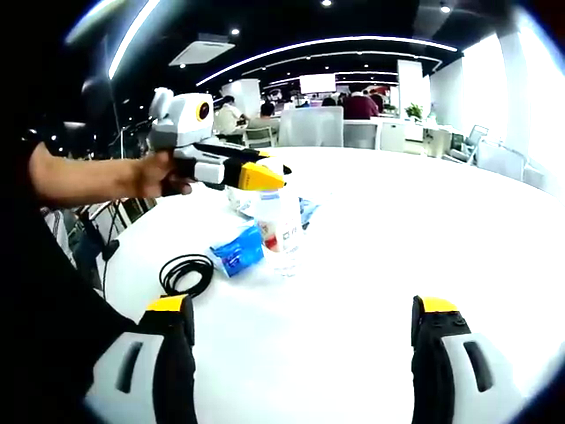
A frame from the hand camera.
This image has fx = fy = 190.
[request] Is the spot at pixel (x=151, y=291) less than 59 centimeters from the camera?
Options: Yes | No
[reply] Yes
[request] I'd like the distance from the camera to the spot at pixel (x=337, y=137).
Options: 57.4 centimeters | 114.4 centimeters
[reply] 114.4 centimeters
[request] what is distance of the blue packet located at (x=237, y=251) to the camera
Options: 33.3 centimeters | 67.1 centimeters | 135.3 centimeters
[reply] 33.3 centimeters
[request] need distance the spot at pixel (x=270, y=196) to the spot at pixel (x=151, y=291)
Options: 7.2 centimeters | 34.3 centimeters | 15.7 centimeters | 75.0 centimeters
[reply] 34.3 centimeters
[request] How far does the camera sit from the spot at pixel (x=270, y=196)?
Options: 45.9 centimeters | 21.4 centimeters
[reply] 21.4 centimeters
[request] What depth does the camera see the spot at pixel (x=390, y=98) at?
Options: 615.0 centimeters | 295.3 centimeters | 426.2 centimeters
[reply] 426.2 centimeters
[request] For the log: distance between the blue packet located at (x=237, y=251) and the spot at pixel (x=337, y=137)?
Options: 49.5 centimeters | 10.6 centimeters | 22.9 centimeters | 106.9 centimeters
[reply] 106.9 centimeters
